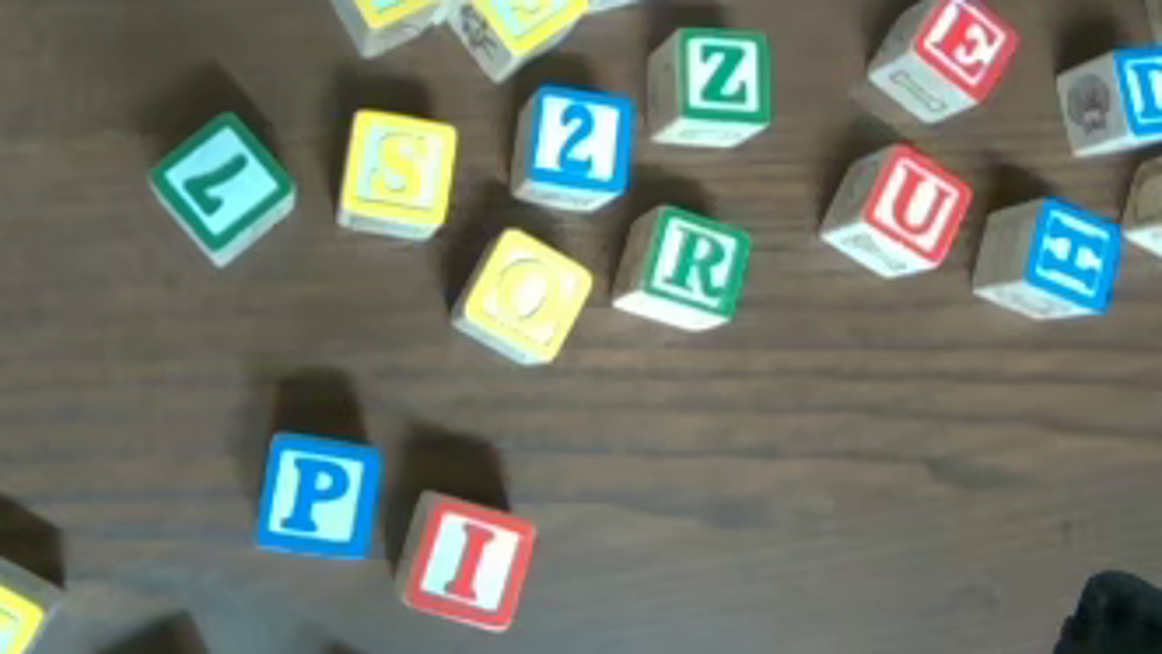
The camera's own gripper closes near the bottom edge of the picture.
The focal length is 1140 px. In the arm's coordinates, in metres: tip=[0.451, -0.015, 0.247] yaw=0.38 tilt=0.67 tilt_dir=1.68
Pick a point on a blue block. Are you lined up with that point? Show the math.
Blue block: at (323, 470)
Where the gripper would land if lowered vertically: (330, 513)
Gap right in the picture ≈ -0.003 m
Gap up in the picture ≈ 0.012 m
Picture right, in the arm's axes = (cos(yaw), sin(yaw)) = (cos(0.38), sin(0.38)) = (0.929, 0.371)
Picture up, in the arm's axes = (-sin(yaw), cos(yaw)) = (-0.371, 0.929)
Move = gap right * picture right + gap up * picture up = -0.003 * (0.929, 0.371) + 0.012 * (-0.371, 0.929) = (-0.007, 0.010) m
Target = tip + move = (0.451, -0.015) + (-0.007, 0.010) = (0.444, -0.005) m
Distance to move = sqrt((-0.007)^2 + 0.010^2) = 0.012 m
Lined up (within 0.02 m)? 0.012 < 0.02, so yes
